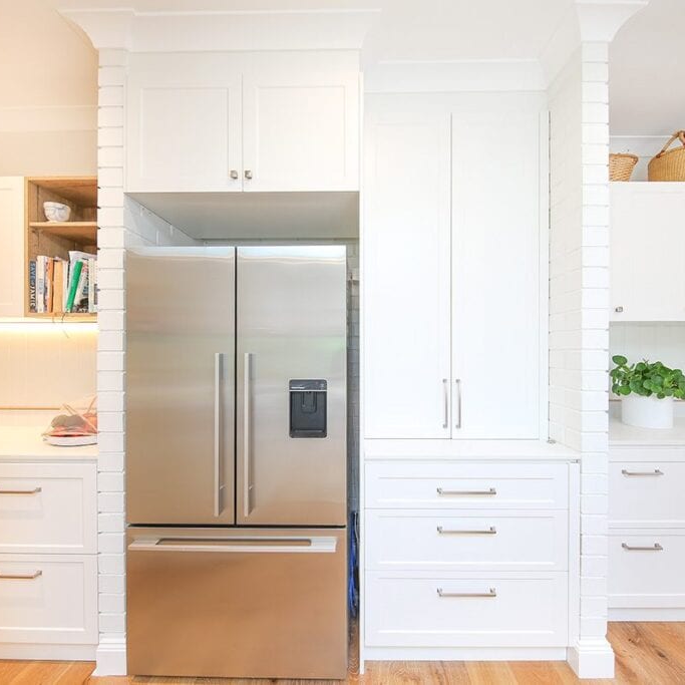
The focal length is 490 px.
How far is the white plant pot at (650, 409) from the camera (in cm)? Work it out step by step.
Edges: (621, 409), (673, 414)
Real size ≈ 27.2 cm
Apparent size = √((673 - 621)² + (414 - 409)²) = 52 px
Distance = focal length · real size / apparent size = 490 · 27.2 / 52 = 256.3 cm
